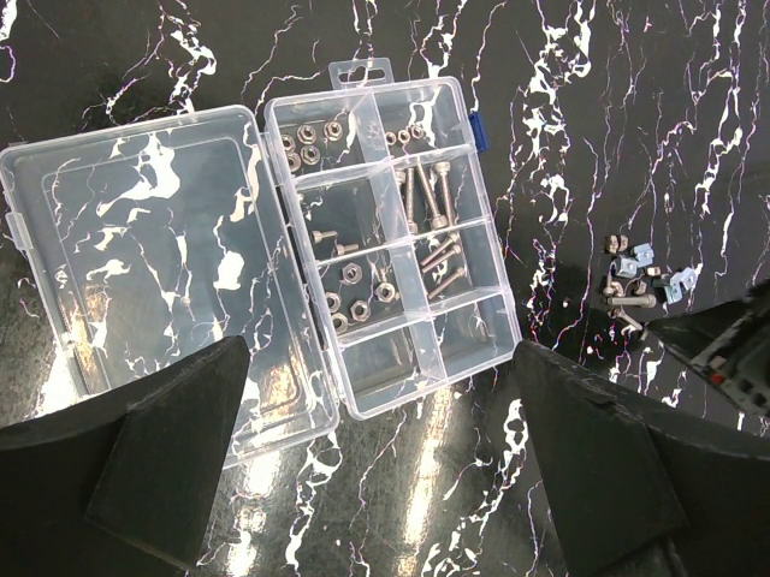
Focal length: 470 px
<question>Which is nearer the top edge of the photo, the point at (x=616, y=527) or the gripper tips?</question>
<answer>The gripper tips</answer>
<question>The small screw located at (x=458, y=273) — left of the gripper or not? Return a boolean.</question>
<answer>False</answer>
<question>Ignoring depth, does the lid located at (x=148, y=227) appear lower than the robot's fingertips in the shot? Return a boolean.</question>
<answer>False</answer>
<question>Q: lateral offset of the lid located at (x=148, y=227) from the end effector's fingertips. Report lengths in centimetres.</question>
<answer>Left: 14 centimetres</answer>
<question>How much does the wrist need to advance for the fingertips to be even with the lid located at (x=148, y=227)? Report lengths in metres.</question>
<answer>0.13 metres</answer>
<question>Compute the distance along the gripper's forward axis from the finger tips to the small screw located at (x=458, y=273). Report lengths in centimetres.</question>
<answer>16 centimetres</answer>
